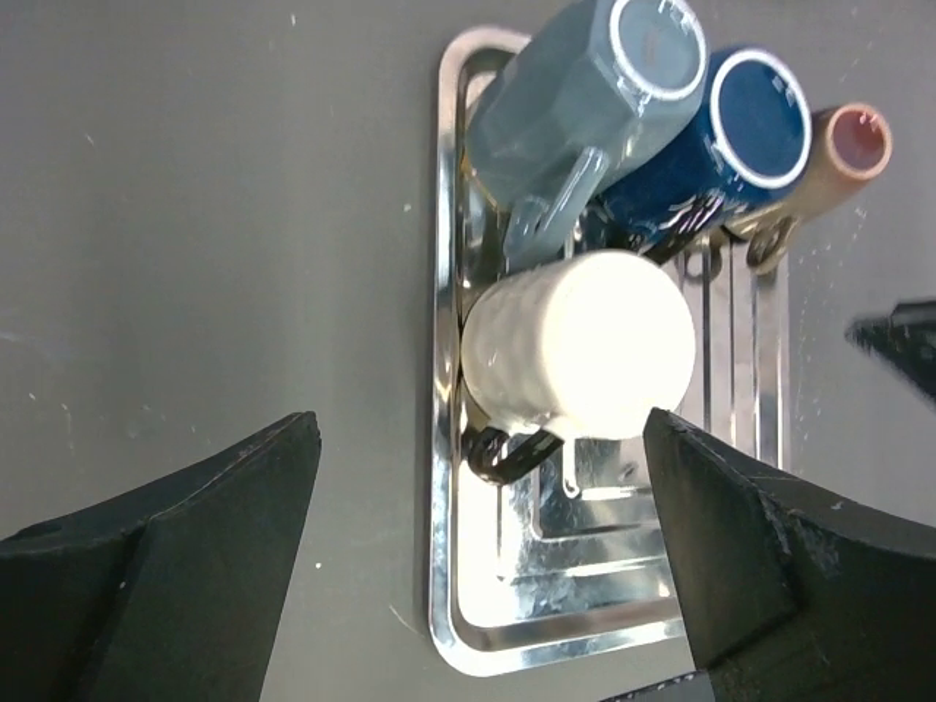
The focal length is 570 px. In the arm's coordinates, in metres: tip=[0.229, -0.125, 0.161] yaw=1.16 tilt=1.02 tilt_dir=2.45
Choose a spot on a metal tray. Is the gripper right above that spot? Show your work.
Metal tray: pixel (446, 439)
Spot straight below the gripper: (358, 416)
Gap right in the picture ~ 0.046 m
Gap up in the picture ~ -0.012 m
Picture right, in the arm's axes = (cos(yaw), sin(yaw)) = (cos(1.16), sin(1.16)) = (0.399, 0.917)
Picture up, in the arm's axes = (-sin(yaw), cos(yaw)) = (-0.917, 0.399)
Move = gap right * picture right + gap up * picture up = 0.046 * (0.399, 0.917) + (-0.012) * (-0.917, 0.399) = (0.029, 0.037) m
New position = tip + move = (0.229, -0.125) + (0.029, 0.037) = (0.258, -0.088) m
Distance to move = sqrt(0.029**2 + 0.037**2) = 0.047 m
Lined up (within 0.02 m)? 0.047 >= 0.02, so no
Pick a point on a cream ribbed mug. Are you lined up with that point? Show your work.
Cream ribbed mug: pixel (578, 344)
Spot straight below the gripper: (358, 416)
Gap right in the picture ~ 0.071 m
Gap up in the picture ~ 0.031 m
Picture right, in the arm's axes = (cos(yaw), sin(yaw)) = (cos(1.16), sin(1.16)) = (0.399, 0.917)
Picture up, in the arm's axes = (-sin(yaw), cos(yaw)) = (-0.917, 0.399)
Move = gap right * picture right + gap up * picture up = 0.071 * (0.399, 0.917) + 0.031 * (-0.917, 0.399) = (0.000, 0.077) m
New position = tip + move = (0.229, -0.125) + (0.000, 0.077) = (0.229, -0.048) m
Distance to move = sqrt(0.000**2 + 0.077**2) = 0.077 m
Lined up (within 0.02 m)? 0.077 >= 0.02, so no
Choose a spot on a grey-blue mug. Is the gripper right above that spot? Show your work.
Grey-blue mug: pixel (571, 103)
Spot straight below the gripper: (358, 416)
Gap right in the picture ~ 0.066 m
Gap up in the picture ~ 0.130 m
Picture right, in the arm's axes = (cos(yaw), sin(yaw)) = (cos(1.16), sin(1.16)) = (0.399, 0.917)
Picture up, in the arm's axes = (-sin(yaw), cos(yaw)) = (-0.917, 0.399)
Move = gap right * picture right + gap up * picture up = 0.066 * (0.399, 0.917) + 0.130 * (-0.917, 0.399) = (-0.093, 0.112) m
New position = tip + move = (0.229, -0.125) + (-0.093, 0.112) = (0.136, -0.013) m
Distance to move = sqrt((-0.093)**2 + 0.112**2) = 0.146 m
Lined up (within 0.02 m)? 0.146 >= 0.02, so no
